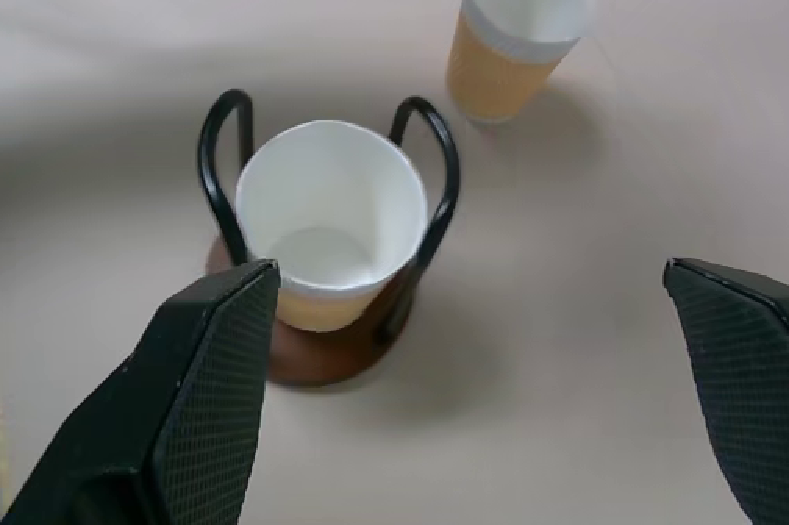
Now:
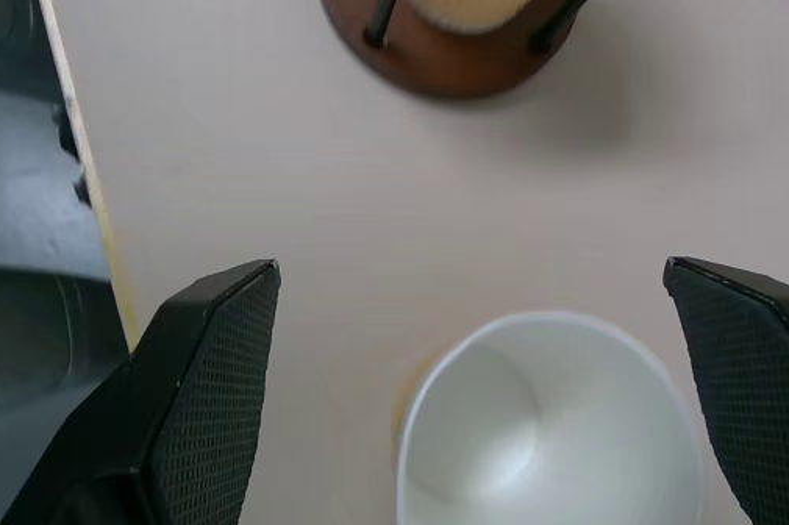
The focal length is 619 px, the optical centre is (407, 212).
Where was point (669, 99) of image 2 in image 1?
[498, 366]
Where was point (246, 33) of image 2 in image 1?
hidden
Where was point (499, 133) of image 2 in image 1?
[357, 409]
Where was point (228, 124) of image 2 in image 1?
hidden
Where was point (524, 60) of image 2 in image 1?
[372, 350]
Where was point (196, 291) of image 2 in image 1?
on the gripper
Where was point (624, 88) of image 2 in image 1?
[460, 360]
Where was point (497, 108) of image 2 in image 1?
[355, 388]
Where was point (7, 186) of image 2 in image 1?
out of view
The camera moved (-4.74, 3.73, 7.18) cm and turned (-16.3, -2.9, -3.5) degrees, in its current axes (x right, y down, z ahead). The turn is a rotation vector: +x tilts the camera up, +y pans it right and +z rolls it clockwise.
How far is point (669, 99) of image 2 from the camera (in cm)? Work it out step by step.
Same point in image 1: (498, 366)
Lens distortion: small
Corrected for the turn = (498, 366) rotated by (16.3, 2.9, 3.5) degrees = (523, 193)
Parallax in x = 523 − 669 = -146 px
Pixels from centre = 523 − 407 = 116 px
Depth = (focal length × move right − pixels from centre × move ahead) / parallax = (619 × (-4.74) − 116 × 7.18) / (-146) = (-2934.06 − 832.88) / (-146) = -3766.94 / (-146) = 25.8 cm
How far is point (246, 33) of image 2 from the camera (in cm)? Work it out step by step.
Same point in image 1: hidden, so can't triangulate
Estimated depth ≈ 22.9 cm
